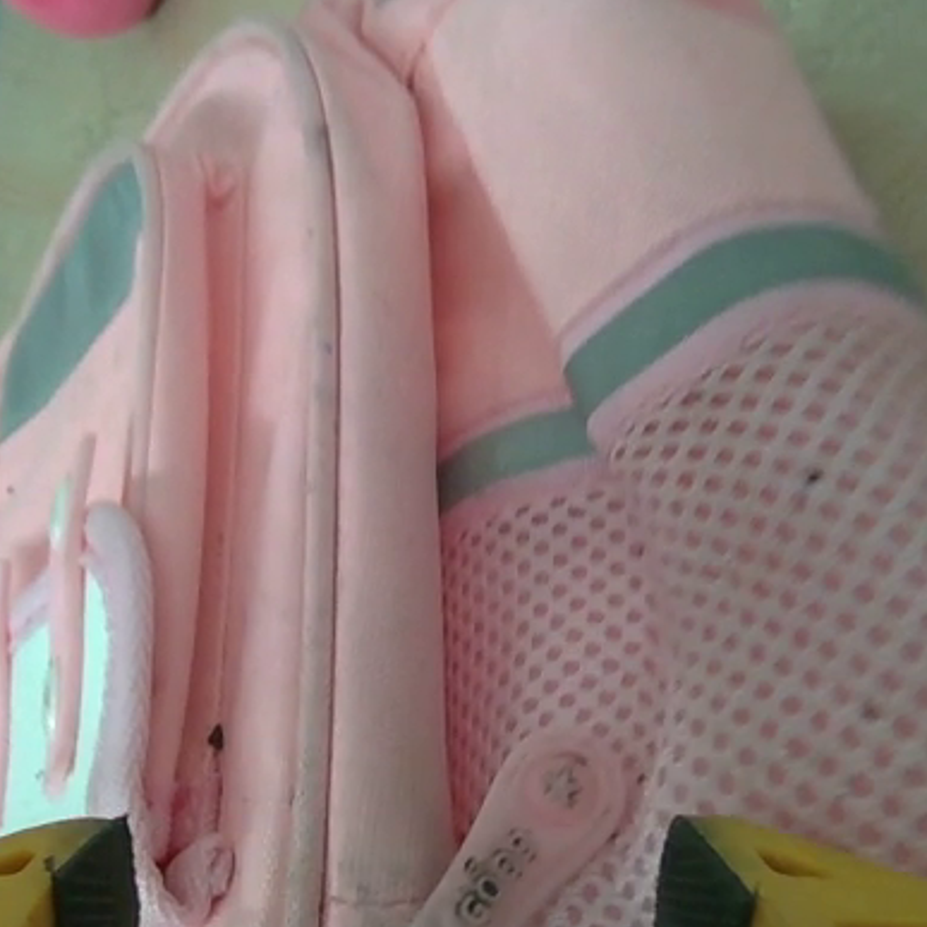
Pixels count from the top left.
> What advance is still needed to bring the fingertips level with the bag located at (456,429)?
approx. 65 millimeters
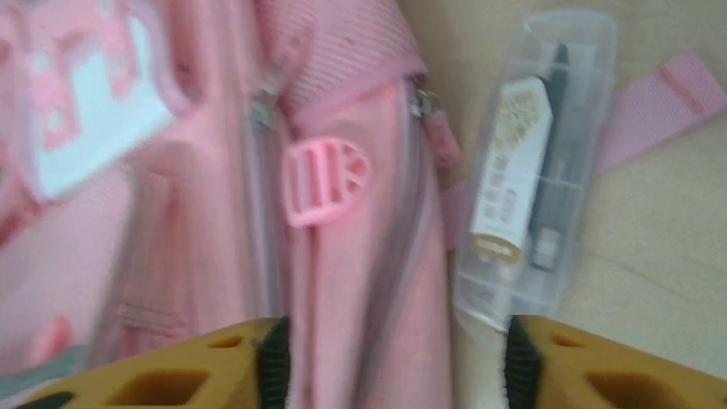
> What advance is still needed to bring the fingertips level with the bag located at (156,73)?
approx. 138 millimeters
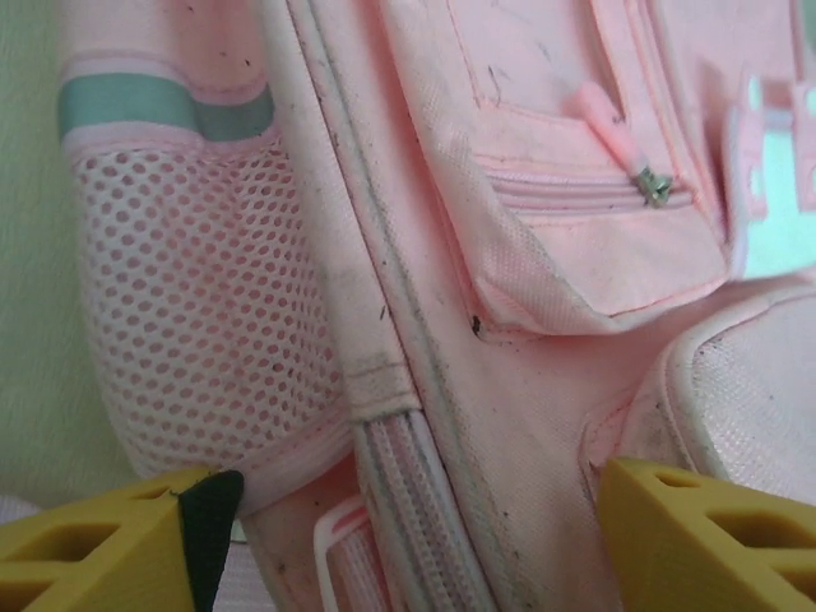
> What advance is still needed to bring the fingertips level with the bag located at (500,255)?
approx. 21 millimeters
